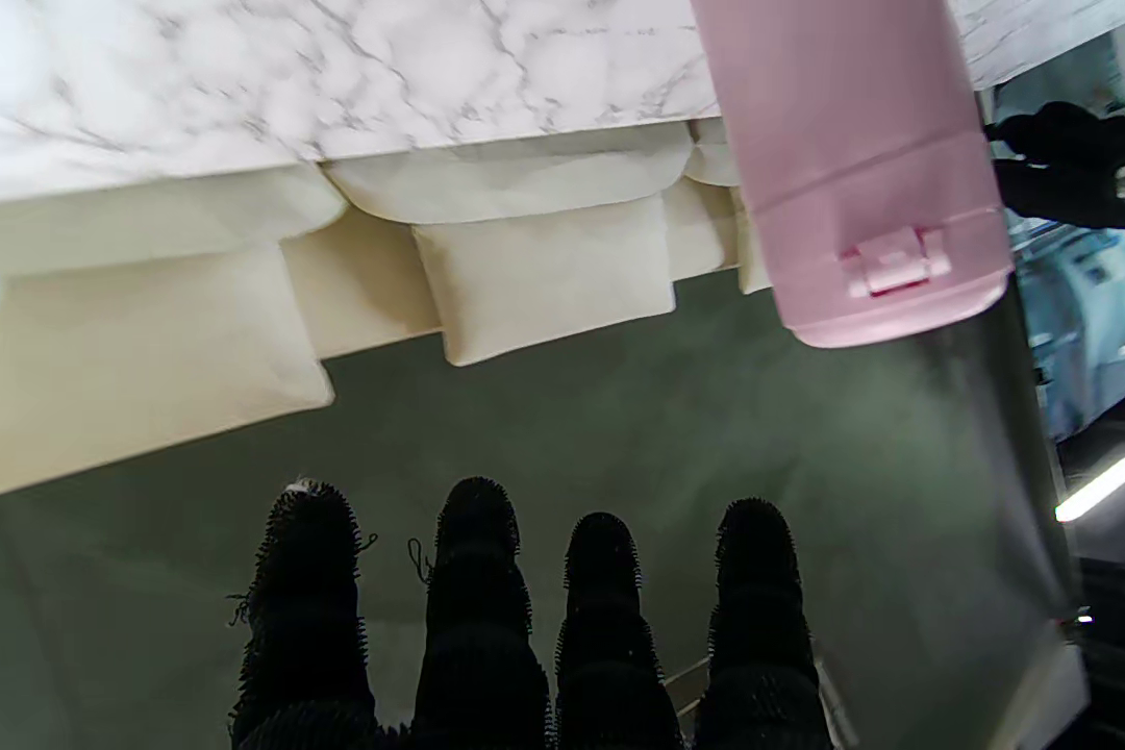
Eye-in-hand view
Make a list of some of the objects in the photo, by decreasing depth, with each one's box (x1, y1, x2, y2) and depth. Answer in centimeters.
1. cream cushion: [731, 189, 772, 295], 80.4 cm
2. cream cushion: [685, 118, 741, 188], 76.0 cm
3. cream cushion: [662, 178, 739, 280], 75.8 cm
4. cream cushion: [326, 123, 693, 224], 63.7 cm
5. cream cushion: [415, 195, 675, 366], 61.9 cm
6. cream cushion: [281, 207, 440, 358], 54.0 cm

